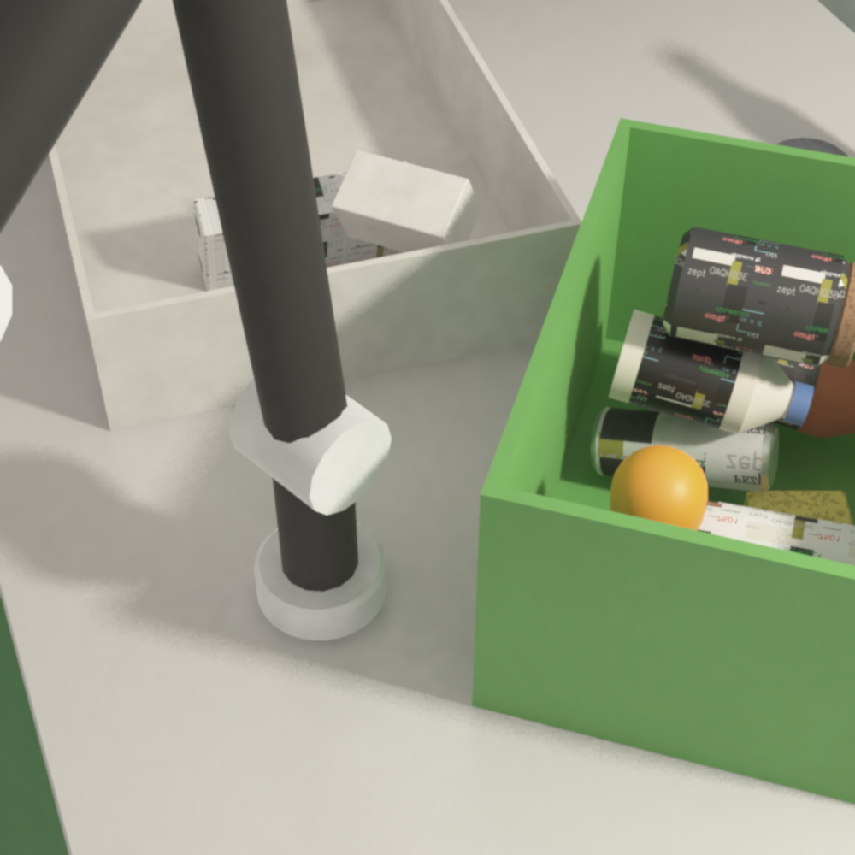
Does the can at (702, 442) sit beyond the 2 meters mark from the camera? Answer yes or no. No.
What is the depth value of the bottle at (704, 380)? About 1.07 meters.
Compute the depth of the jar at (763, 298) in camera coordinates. About 1.01 meters.
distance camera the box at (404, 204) About 1.22 meters.
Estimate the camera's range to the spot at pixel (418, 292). About 1.22 meters.
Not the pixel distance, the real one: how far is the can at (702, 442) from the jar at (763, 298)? About 0.15 meters.
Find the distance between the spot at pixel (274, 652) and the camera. About 1.07 meters.
